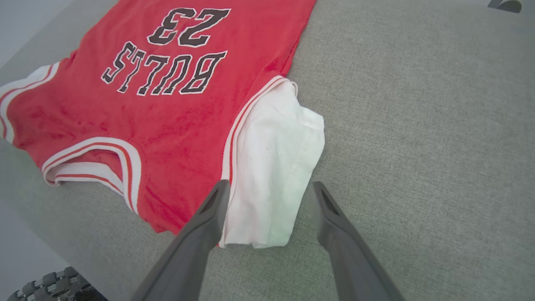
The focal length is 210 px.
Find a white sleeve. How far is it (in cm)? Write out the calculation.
Position in the image: (281, 138)
Edges: (236, 161), (311, 173)
Apparent size = √((311 − 236)² + (173 − 161)²) = 76 px
Real size ≈ 5.7 cm
Depth = focal length × real size / apparent size = 210 × 5.7 / 76 = 15.8 cm
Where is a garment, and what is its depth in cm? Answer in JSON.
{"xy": [125, 117], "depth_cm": 22.5}
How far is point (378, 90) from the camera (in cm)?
19.1
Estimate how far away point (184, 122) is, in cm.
20.9
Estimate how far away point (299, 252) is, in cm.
15.5
